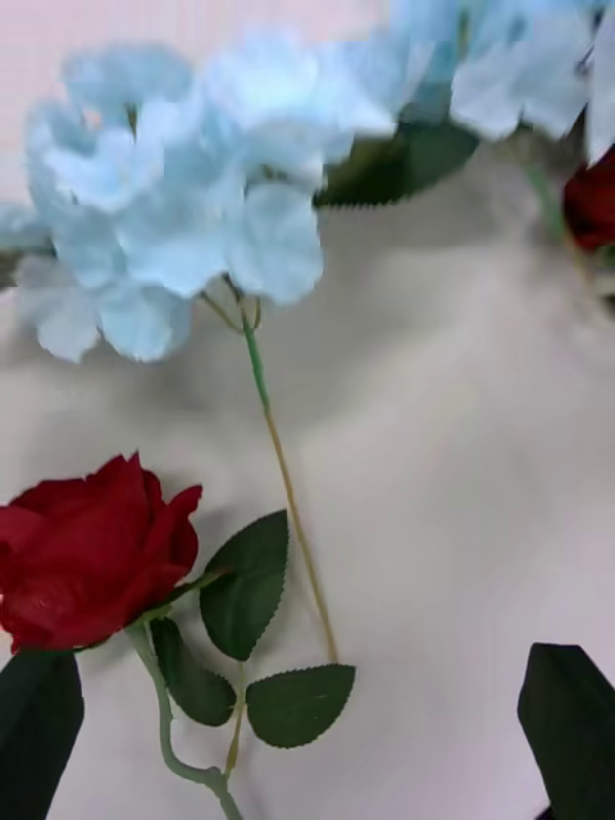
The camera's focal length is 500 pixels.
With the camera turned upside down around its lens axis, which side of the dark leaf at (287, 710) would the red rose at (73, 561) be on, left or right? right
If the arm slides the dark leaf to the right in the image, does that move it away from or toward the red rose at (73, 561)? away from
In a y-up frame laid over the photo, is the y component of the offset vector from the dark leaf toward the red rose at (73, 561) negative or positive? positive
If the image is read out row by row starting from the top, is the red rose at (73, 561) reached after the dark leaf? no
